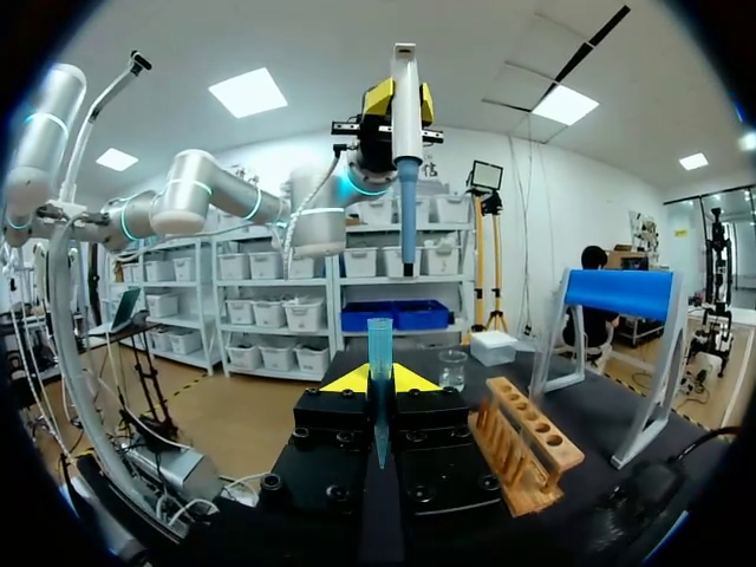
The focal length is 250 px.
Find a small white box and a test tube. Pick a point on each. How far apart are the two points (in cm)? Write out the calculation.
Small white box: at (305, 312), depth ≈ 187.2 cm
Test tube: at (379, 327), depth ≈ 10.8 cm
Offset across the image ≈ 66.0 cm
Depth offset = 187.2 - 10.8 = 176.4 cm
Distance = √(offset across the image² + depth offset²) = √(66.0² + 176.4²) = 188.3 cm
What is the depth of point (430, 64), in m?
1.41
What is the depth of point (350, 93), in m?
1.83
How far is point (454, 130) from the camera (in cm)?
244.3
